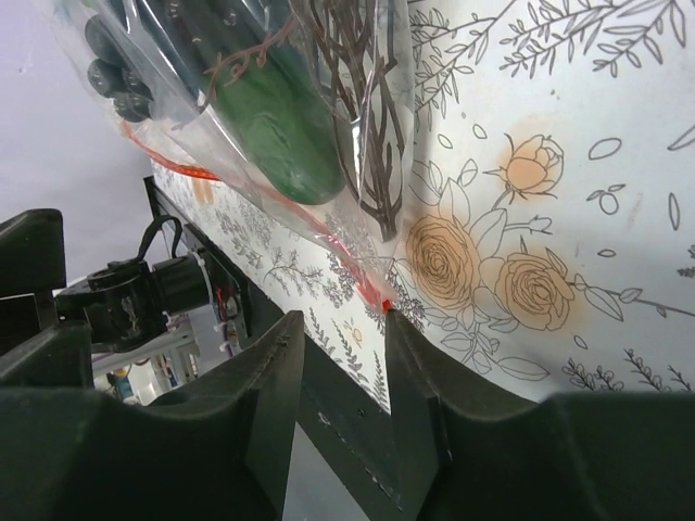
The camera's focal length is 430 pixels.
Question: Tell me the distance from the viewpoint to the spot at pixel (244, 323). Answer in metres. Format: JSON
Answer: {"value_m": 0.438}

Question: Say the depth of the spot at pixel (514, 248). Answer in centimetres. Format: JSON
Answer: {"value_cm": 13.8}

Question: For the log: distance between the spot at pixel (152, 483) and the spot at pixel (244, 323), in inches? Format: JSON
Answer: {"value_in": 16.0}

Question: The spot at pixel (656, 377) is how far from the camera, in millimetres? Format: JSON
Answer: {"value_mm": 111}

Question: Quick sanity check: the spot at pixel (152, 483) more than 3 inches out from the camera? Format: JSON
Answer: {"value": false}

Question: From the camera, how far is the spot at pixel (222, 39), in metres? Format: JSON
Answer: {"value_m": 0.142}

